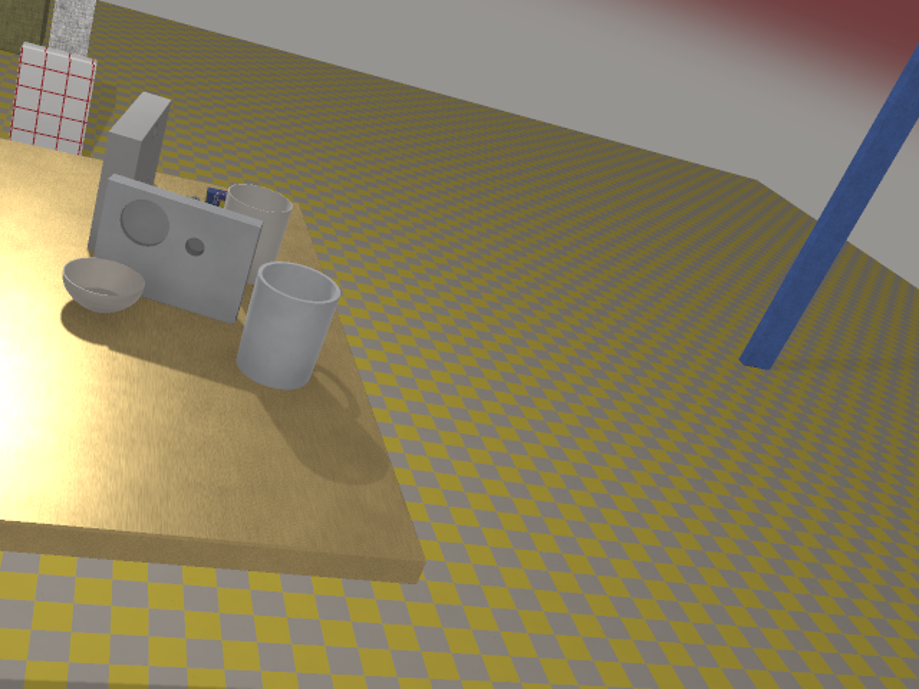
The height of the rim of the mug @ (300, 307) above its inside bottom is 10cm.
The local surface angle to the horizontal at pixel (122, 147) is 90°.
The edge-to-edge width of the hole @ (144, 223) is 5cm.
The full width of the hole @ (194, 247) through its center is 2cm.
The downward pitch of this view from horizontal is 25°.
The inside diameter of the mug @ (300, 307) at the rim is 8cm.
